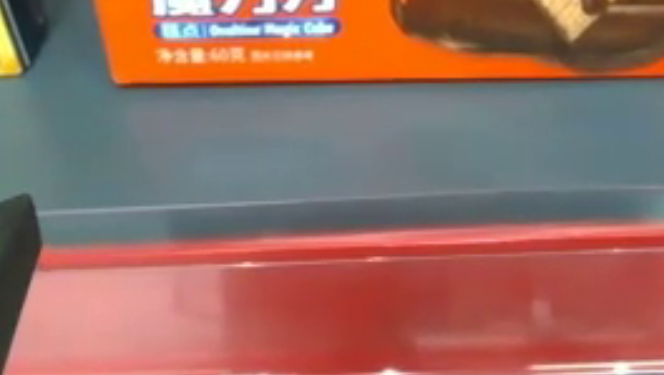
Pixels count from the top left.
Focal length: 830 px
how far away is the spot at pixel (255,373) from the camera in this shot
No need to be exact. About 20 cm.
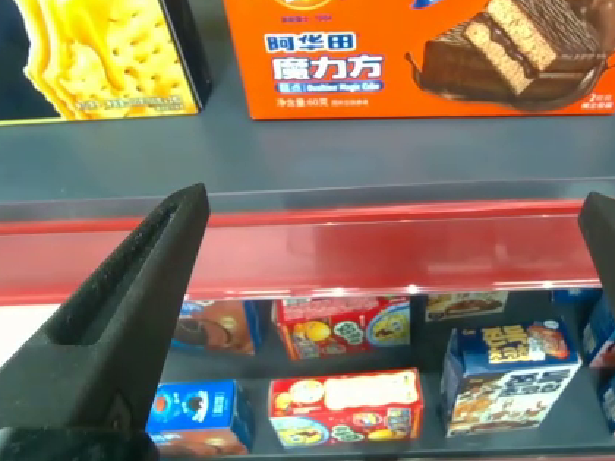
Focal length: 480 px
how far away is the orange wafer box near (451,37) from the camera in this shot
No need to be exact. About 20 cm.
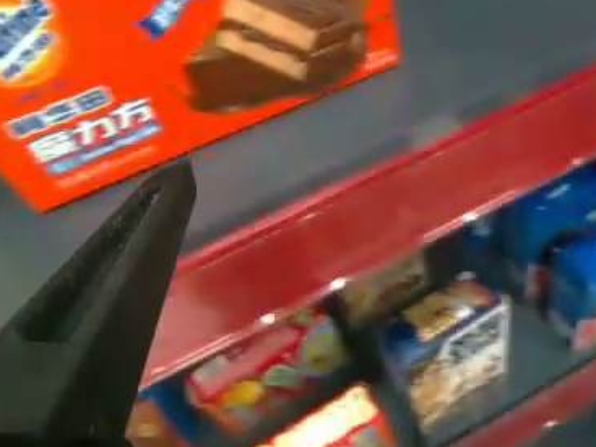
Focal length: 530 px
how far away is the orange box near (146,30) from the camera in this shot
No need to be exact. About 21 cm.
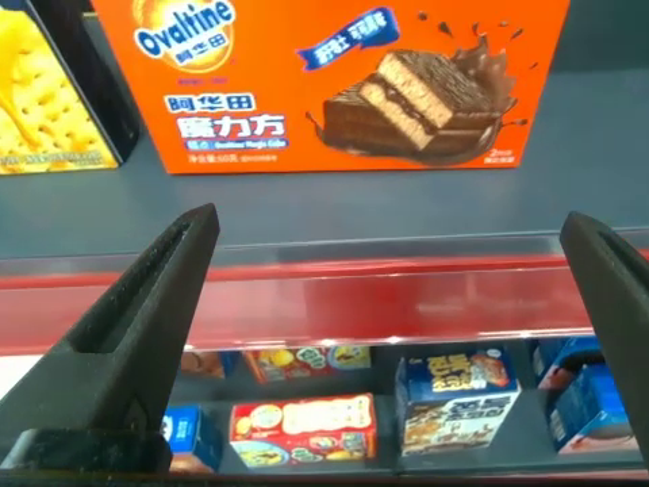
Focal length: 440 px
how far away is the flat-sided cardboard orange box near (327,81) from the camera in this shot
No need to be exact. About 19 cm.
